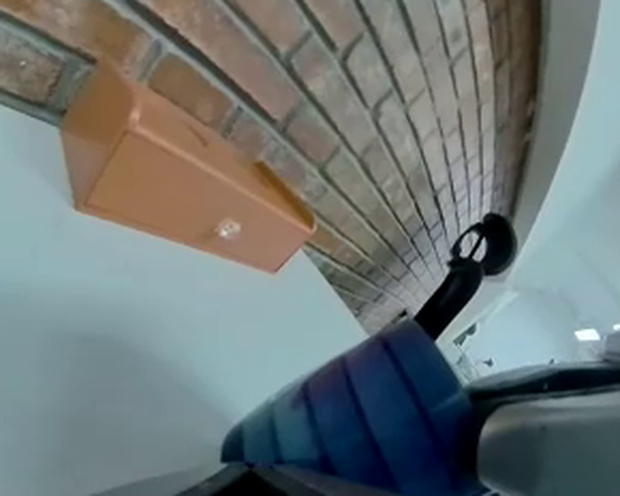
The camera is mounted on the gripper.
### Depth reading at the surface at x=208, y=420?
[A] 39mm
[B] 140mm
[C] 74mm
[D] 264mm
[B] 140mm

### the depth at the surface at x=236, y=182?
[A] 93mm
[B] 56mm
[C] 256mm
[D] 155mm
[C] 256mm

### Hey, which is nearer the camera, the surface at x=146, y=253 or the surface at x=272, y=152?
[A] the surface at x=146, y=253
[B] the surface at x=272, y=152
[A] the surface at x=146, y=253

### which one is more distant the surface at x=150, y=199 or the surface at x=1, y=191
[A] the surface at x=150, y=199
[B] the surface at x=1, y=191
[A] the surface at x=150, y=199

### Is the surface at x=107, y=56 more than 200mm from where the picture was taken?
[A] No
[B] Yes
[B] Yes

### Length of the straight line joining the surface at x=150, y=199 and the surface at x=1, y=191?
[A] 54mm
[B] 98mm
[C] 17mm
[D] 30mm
[B] 98mm

